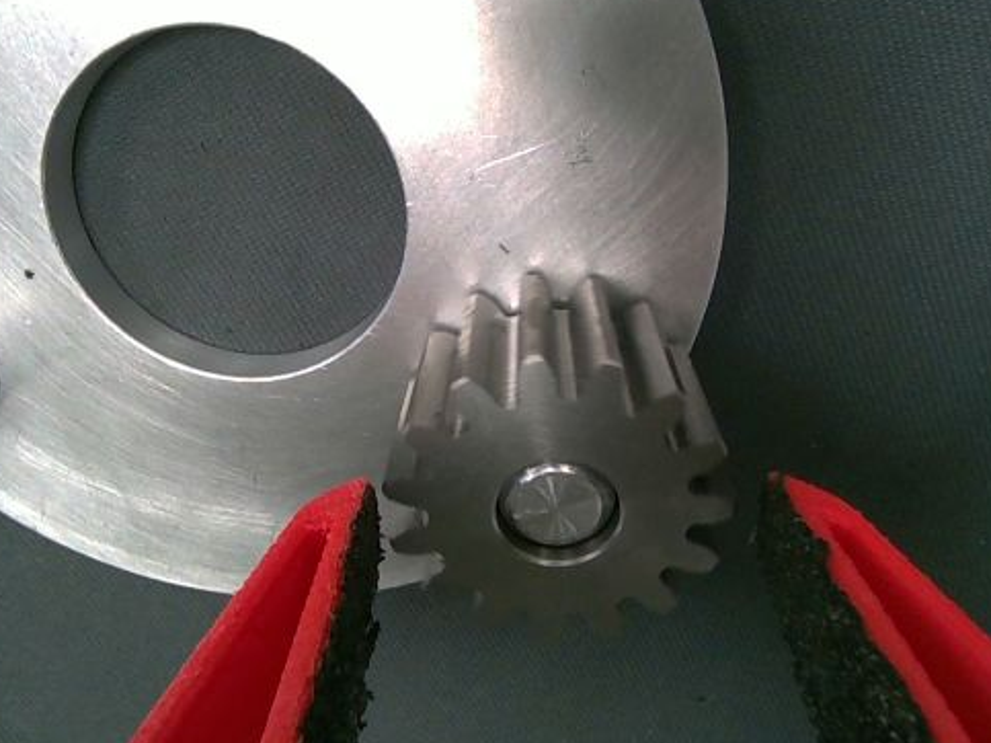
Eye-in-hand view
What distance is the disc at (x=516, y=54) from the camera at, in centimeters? About 9.8 cm from the camera.
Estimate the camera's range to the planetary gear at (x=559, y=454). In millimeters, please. 89 mm, roughly.
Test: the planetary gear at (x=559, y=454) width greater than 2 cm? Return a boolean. true
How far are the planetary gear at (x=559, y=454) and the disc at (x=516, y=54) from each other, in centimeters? Close to 4.9 cm.
